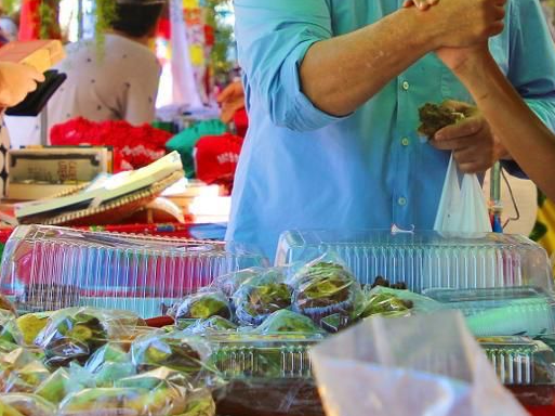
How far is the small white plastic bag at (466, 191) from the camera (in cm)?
247.7
